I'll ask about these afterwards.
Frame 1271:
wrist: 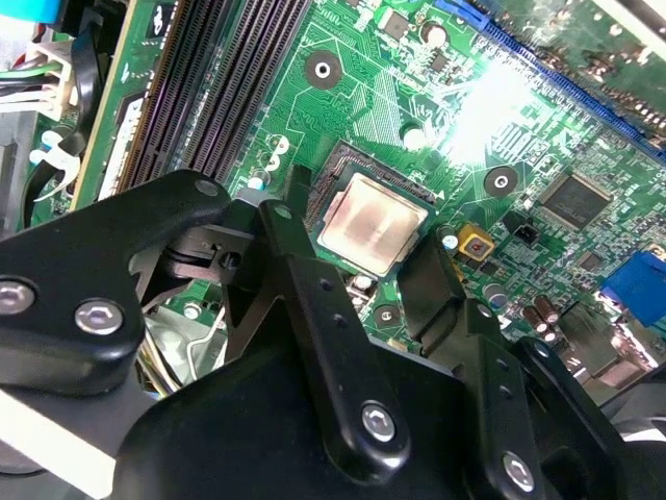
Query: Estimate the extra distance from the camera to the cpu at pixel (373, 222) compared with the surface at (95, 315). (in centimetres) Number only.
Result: 9.2
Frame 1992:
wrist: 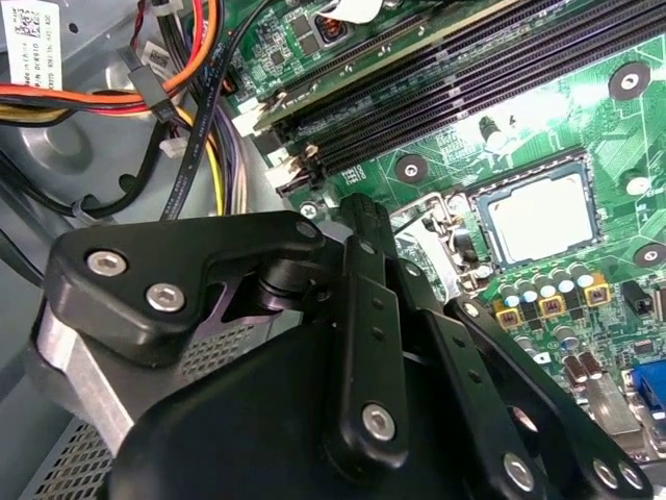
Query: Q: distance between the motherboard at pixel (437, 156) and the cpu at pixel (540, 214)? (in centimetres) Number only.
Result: 4.5
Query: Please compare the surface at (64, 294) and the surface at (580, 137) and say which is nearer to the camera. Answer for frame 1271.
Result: surface at (64, 294)
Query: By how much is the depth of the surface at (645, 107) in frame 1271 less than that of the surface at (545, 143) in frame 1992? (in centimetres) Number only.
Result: 5.2
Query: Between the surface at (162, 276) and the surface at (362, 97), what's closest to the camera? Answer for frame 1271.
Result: surface at (162, 276)
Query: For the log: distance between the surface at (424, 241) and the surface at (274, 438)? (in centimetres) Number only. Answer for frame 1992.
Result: 12.0
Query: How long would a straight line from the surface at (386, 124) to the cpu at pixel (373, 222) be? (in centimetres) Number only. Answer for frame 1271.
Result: 3.6
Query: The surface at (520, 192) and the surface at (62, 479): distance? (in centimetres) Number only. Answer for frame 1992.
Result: 18.4
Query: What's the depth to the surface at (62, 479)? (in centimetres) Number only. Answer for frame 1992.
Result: 13.1
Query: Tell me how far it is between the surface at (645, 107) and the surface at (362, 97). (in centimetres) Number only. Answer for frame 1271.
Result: 7.8
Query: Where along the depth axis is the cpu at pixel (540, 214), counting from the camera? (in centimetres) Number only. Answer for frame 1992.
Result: 15.4
